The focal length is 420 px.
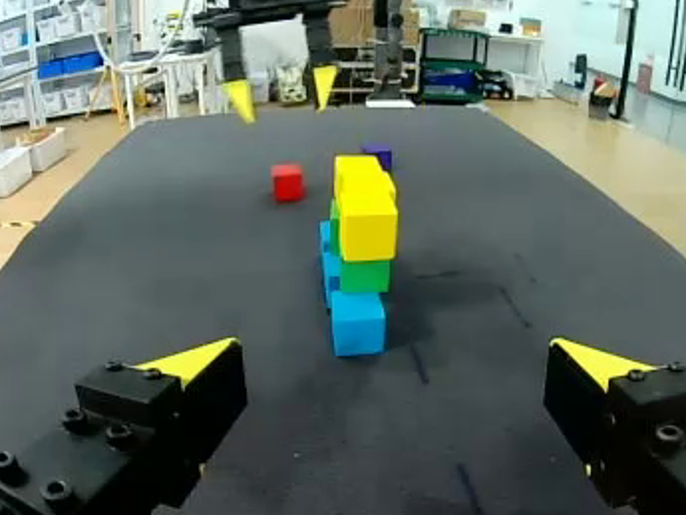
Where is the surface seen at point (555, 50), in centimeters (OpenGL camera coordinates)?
(247.9, 243.0, -407.6)

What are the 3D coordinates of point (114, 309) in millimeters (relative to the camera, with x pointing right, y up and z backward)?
(-178, -45, -290)

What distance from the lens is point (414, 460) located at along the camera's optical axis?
7.59 inches

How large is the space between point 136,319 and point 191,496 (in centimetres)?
15.0

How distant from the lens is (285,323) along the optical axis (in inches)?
11.21

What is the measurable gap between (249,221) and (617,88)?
15.377 feet

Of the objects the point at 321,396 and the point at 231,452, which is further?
the point at 321,396

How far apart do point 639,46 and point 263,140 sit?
172.02 inches

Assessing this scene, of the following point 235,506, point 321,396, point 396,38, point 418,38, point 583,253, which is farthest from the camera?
point 418,38

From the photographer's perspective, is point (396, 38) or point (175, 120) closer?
point (175, 120)

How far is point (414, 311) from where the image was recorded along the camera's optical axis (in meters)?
0.291

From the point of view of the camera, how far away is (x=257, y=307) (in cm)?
29.7

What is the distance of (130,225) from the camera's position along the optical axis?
0.398 meters

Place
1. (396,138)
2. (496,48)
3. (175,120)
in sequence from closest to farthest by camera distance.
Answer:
(396,138) < (175,120) < (496,48)

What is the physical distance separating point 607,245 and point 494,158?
0.235 metres

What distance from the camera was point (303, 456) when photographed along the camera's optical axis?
198 millimetres

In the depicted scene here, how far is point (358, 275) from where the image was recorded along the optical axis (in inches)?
10.01

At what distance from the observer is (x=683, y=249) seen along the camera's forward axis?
1569mm

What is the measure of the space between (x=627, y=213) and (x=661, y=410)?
436mm

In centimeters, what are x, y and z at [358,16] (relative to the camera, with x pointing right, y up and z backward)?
(8.5, 218.8, -340.5)

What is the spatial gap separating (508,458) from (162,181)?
0.469 meters

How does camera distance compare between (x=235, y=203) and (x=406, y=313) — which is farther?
(x=235, y=203)

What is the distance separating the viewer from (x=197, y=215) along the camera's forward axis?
41.3 centimetres
